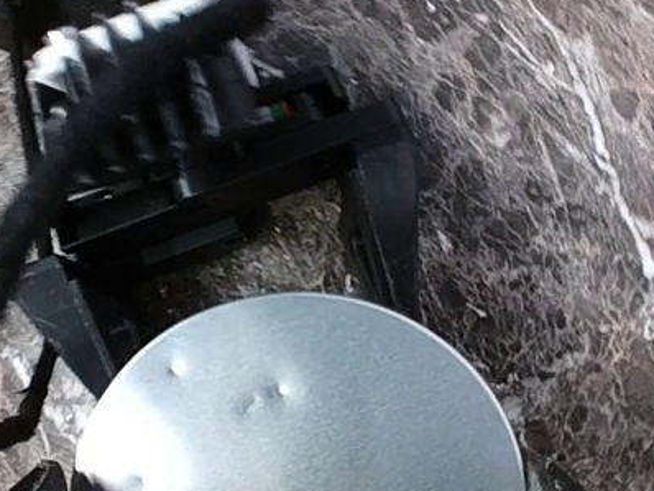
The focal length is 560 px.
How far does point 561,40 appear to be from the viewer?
0.24 meters

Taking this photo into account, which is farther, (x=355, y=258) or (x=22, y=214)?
(x=355, y=258)

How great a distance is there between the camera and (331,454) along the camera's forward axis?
0.09 m

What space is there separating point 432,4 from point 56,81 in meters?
0.21

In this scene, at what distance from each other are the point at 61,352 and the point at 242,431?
0.259 feet

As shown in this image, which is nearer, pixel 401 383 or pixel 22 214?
pixel 22 214

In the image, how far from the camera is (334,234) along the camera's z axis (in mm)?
219

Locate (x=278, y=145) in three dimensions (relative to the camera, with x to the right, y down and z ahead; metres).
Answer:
(-0.013, -0.028, 0.153)

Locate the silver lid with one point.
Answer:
(299, 462)

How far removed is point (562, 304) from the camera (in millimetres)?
208

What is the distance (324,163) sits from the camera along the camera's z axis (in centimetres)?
16.2

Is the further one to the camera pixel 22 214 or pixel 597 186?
pixel 597 186

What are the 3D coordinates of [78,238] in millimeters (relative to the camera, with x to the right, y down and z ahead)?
(-76, -1, 162)

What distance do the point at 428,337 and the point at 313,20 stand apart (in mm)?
192

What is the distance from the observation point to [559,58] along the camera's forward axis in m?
0.24

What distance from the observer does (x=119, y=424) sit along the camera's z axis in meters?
0.10

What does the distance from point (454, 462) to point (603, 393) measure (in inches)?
5.36

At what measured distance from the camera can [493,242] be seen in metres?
0.22
